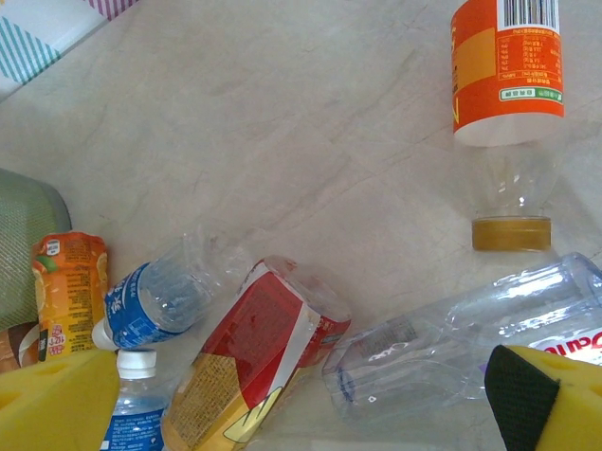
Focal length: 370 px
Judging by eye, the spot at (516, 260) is 0.235 meters from the camera.
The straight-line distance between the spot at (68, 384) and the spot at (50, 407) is 0.006 meters.
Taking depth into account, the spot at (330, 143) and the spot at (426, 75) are 0.088 meters apart.
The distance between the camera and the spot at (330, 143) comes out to 0.305 meters.
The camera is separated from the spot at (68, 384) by 0.074 meters.
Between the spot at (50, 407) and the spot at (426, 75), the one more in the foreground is the spot at (50, 407).
